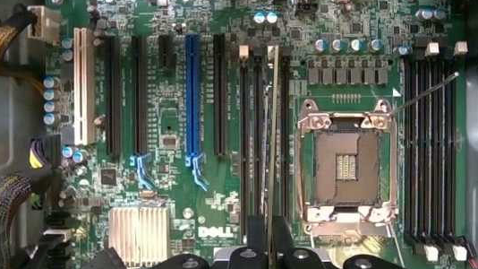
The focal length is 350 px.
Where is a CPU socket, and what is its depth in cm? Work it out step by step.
Position in the image: (347, 163)
Edges: (346, 113), (346, 231)
Span in the image = 231 − 113 = 118 px
True span ≈ 8.7 cm
Distance = focal length × true span ÷ span in the image = 350 × 8.7 ÷ 118 = 25.8 cm
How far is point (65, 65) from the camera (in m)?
0.270
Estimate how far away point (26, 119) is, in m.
0.256
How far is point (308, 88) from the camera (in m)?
0.269
